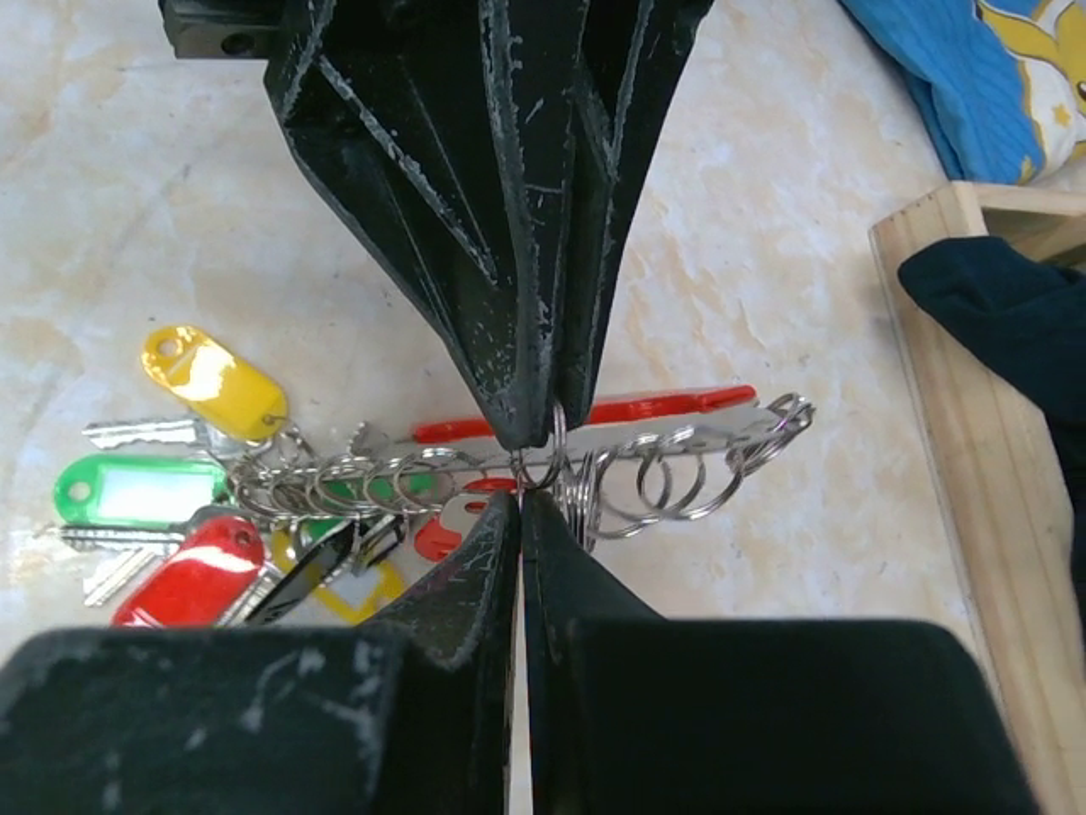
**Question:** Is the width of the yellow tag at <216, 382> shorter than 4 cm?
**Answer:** yes

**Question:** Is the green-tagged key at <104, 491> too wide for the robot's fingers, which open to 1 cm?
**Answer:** yes

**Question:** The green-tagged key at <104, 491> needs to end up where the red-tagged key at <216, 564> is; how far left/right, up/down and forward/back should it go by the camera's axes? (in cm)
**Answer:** right by 3.6 cm, then down by 2.1 cm, then back by 0.4 cm

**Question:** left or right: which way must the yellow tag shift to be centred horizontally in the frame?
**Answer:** right

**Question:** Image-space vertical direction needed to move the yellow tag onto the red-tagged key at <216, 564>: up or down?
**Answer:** down

